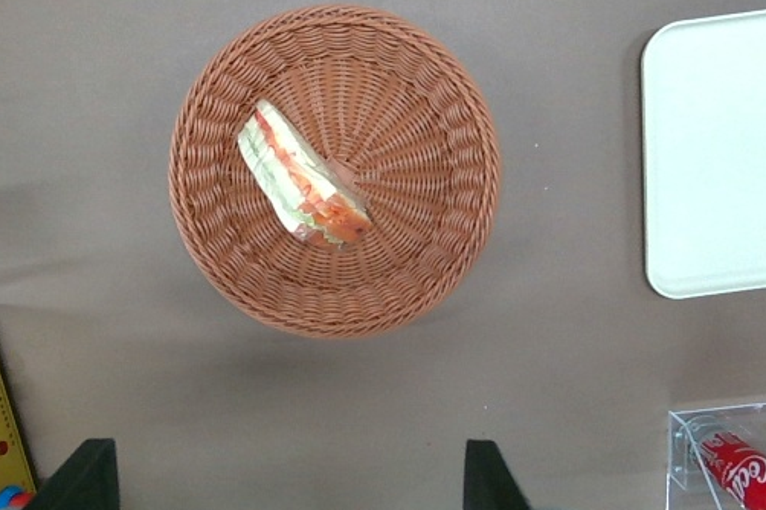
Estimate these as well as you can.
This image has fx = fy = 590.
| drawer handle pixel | no drawer handle visible |
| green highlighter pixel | green highlighter not visible |
